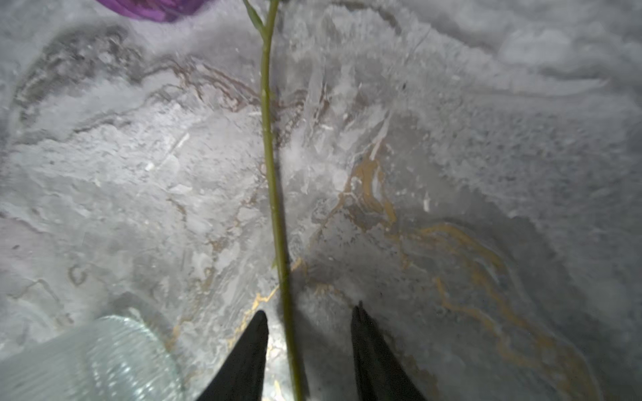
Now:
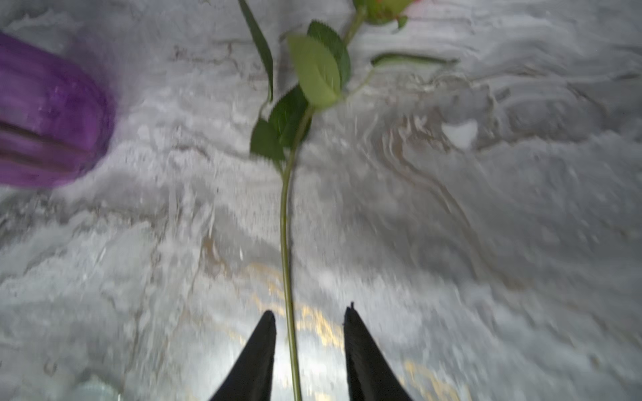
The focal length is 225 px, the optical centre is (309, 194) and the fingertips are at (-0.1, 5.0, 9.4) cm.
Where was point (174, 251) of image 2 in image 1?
[301, 164]
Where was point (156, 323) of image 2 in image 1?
[247, 267]
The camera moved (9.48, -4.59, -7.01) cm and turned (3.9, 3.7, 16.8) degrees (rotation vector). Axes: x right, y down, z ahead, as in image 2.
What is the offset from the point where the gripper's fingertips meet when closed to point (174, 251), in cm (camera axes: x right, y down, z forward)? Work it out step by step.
In image 1: (301, 164)
Lens distortion: small
With the camera's turn undone = (301, 164) rotated by (-3.9, -3.7, -16.8) degrees = (281, 185)
Parallax in x = 281 - 174 = 107 px
Pixels from centre = 281 - 309 = -28 px
Depth = (focal length * move right - pixels from centre * move ahead) / parallax = (225 * 9.48 - (-28) * (-7.01)) / 107 = (2133 - 196.28) / 107 = 1936.72 / 107 = 18.1 cm
Right of the camera ≈ -10.9 cm
Down from the camera ≈ 4.3 cm
From the fingertips = (right, down, depth) - fingertips = (-10.9, 4.3, 18.1) - (-0.1, 5.0, 9.4) = (-10.8, -0.7, 8.7) cm
Between the fingers? no
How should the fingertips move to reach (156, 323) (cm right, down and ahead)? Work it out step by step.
In image 1: (247, 267)
Lens distortion: small
With the camera's turn undone = (247, 267) rotated by (-3.9, -3.7, -16.8) degrees = (257, 303)
Parallax in x = 257 - 156 = 101 px
Pixels from centre = 257 - 309 = -52 px
Depth = (focal length * move right - pixels from centre * move ahead) / parallax = (225 * 9.48 - (-52) * (-7.01)) / 101 = (2133 - 364.52) / 101 = 1768.48 / 101 = 17.5 cm
Right of the camera ≈ -11.9 cm
Down from the camera ≈ 9.5 cm
From the fingertips = (right, down, depth) - fingertips = (-11.9, 9.5, 17.5) - (-0.1, 5.0, 9.4) = (-11.8, 4.5, 8.1) cm
Between the fingers? no
